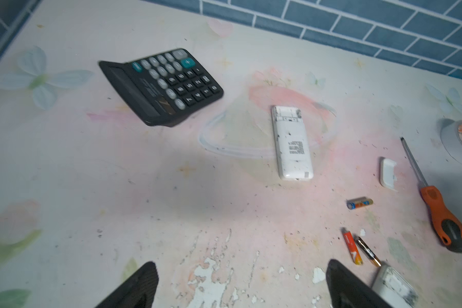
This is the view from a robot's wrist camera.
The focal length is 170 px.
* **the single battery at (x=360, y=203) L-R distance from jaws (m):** right 0.198
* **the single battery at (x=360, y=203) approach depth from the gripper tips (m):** 0.162
